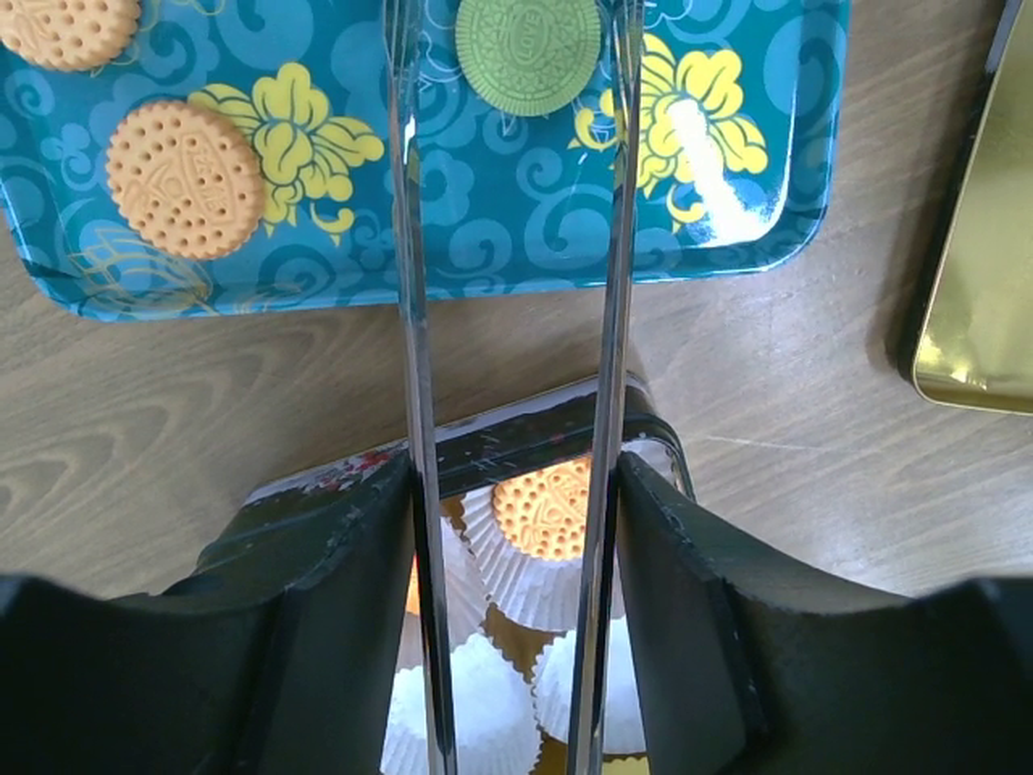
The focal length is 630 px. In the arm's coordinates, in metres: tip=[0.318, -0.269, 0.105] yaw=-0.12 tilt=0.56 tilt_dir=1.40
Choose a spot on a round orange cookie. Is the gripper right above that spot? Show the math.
Round orange cookie: pixel (184, 178)
Spot straight below the gripper: (509, 360)
Gap right in the image ≈ -0.101 m
Gap up in the image ≈ 0.066 m
Image right, in the arm's axes = (cos(yaw), sin(yaw)) = (cos(-0.12), sin(-0.12)) = (0.993, -0.120)
Image up, in the arm's axes = (-sin(yaw), cos(yaw)) = (0.120, 0.993)
Move = gap right * image right + gap up * image up = -0.101 * (0.993, -0.120) + 0.066 * (0.120, 0.993) = (-0.092, 0.078) m
Goal = tip + move = (0.318, -0.269) + (-0.092, 0.078) = (0.226, -0.191) m
Length of the move = sqrt((-0.092)^2 + 0.078^2) = 0.121 m
Lined up (within 0.02 m)? 0.121 >= 0.02, so no
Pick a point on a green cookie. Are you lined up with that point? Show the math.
Green cookie: pixel (528, 52)
Spot straight below the gripper: (509, 360)
Gap right in the image ≈ 0.008 m
Gap up in the image ≈ 0.102 m
Image right, in the arm's axes = (cos(yaw), sin(yaw)) = (cos(-0.12), sin(-0.12)) = (0.993, -0.120)
Image up, in the arm's axes = (-sin(yaw), cos(yaw)) = (0.120, 0.993)
Move = gap right * image right + gap up * image up = 0.008 * (0.993, -0.120) + 0.102 * (0.120, 0.993) = (0.020, 0.100) m
Goal = tip + move = (0.318, -0.269) + (0.020, 0.100) = (0.338, -0.169) m
Length of the move = sqrt(0.020^2 + 0.100^2) = 0.102 m
Lined up (within 0.02 m)? 0.102 >= 0.02, so no
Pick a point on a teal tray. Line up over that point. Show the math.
Teal tray: pixel (733, 178)
Spot straight below the gripper: (509, 360)
Gap right in the image ≈ 0.078 m
Gap up in the image ≈ 0.064 m
Image right, in the arm's axes = (cos(yaw), sin(yaw)) = (cos(-0.12), sin(-0.12)) = (0.993, -0.120)
Image up, in the arm's axes = (-sin(yaw), cos(yaw)) = (0.120, 0.993)
Move = gap right * image right + gap up * image up = 0.078 * (0.993, -0.120) + 0.064 * (0.120, 0.993) = (0.085, 0.054) m
Goal = tip + move = (0.318, -0.269) + (0.085, 0.054) = (0.403, -0.215) m
Length of the move = sqrt(0.085^2 + 0.054^2) = 0.101 m
Lined up to begin with (within 0.02 m)? 0.101 >= 0.02, so no
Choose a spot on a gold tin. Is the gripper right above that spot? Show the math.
Gold tin: pixel (966, 356)
Spot straight below the gripper: (509, 360)
Gap right in the image ≈ 0.176 m
Gap up in the image ≈ -0.001 m
Image right, in the arm's axes = (cos(yaw), sin(yaw)) = (cos(-0.12), sin(-0.12)) = (0.993, -0.120)
Image up, in the arm's axes = (-sin(yaw), cos(yaw)) = (0.120, 0.993)
Move = gap right * image right + gap up * image up = 0.176 * (0.993, -0.120) + (-0.001) * (0.120, 0.993) = (0.175, -0.022) m
Goal = tip + move = (0.318, -0.269) + (0.175, -0.022) = (0.493, -0.291) m
Length of the move = sqrt(0.175^2 + (-0.022)^2) = 0.176 m
Lined up (within 0.02 m)? 0.176 >= 0.02, so no
